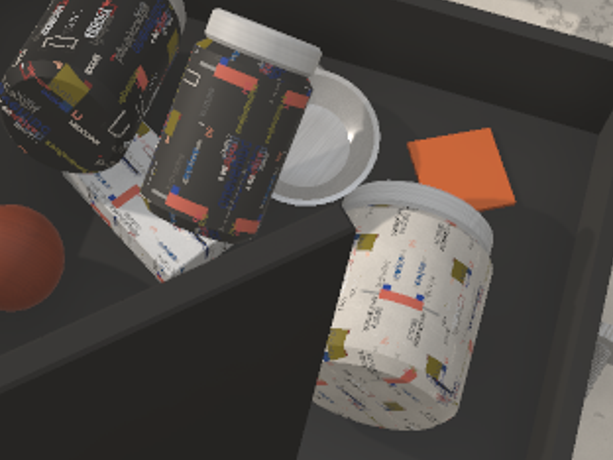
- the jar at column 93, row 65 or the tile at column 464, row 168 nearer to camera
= jar
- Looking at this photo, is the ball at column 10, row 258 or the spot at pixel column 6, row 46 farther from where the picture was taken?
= spot at pixel column 6, row 46
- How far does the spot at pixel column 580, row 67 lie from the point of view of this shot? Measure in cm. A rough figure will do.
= 75
